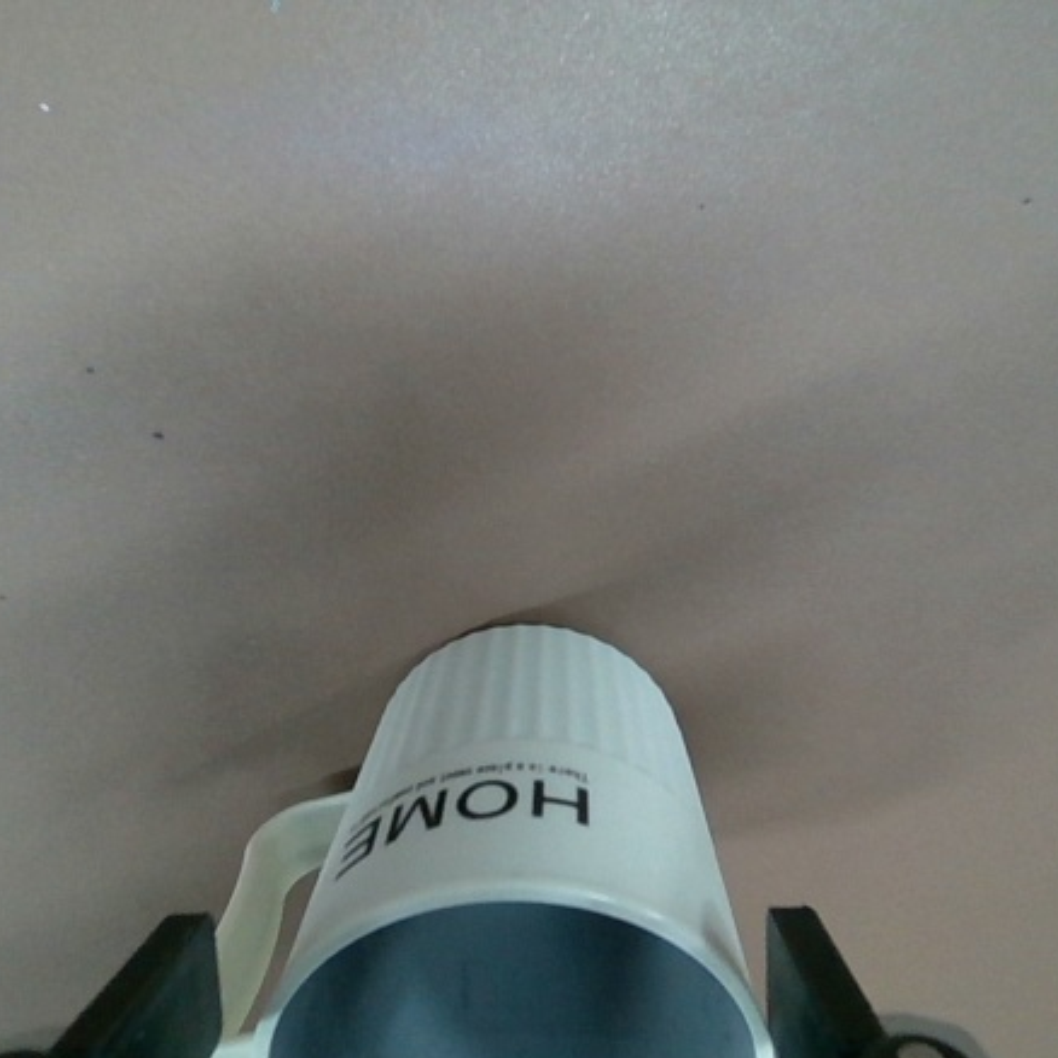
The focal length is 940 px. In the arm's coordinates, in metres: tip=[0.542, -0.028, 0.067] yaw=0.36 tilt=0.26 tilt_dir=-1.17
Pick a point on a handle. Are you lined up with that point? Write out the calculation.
Handle: at (286, 851)
Going straight down, the gripper lands at: (506, 708)
Offset right in the image ≈ -0.055 m
Offset up in the image ≈ -0.029 m
Image right, in the arm's axes = (cos(yaw), sin(yaw)) = (cos(0.36), sin(0.36)) = (0.936, 0.352)
Image up, in the arm's axes = (-sin(yaw), cos(yaw)) = (-0.352, 0.936)
Move = offset right * image right + offset up * image up = -0.055 * (0.936, 0.352) + (-0.029) * (-0.352, 0.936) = (-0.041, -0.047) m
Target = tip + move = (0.542, -0.028) + (-0.041, -0.047) = (0.501, -0.075) m
Distance to move = sqrt((-0.041)^2 + (-0.047)^2) = 0.062 m
Lined up (within 0.02 m)? 0.062 >= 0.02, so no
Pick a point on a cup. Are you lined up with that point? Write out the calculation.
Cup: at (515, 979)
Going straight down, the gripper lands at: (506, 708)
Offset right in the image ≈ 0.002 m
Offset up in the image ≈ -0.040 m
Image right, in the arm's axes = (cos(yaw), sin(yaw)) = (cos(0.36), sin(0.36)) = (0.936, 0.352)
Image up, in the arm's axes = (-sin(yaw), cos(yaw)) = (-0.352, 0.936)
Move = offset right * image right + offset up * image up = 0.002 * (0.936, 0.352) + (-0.040) * (-0.352, 0.936) = (0.016, -0.037) m
Target = tip + move = (0.542, -0.028) + (0.016, -0.037) = (0.558, -0.065) m
Distance to move = sqrt(0.016^2 + (-0.037)^2) = 0.040 m
Lined up (within 0.02 m)? 0.040 >= 0.02, so no
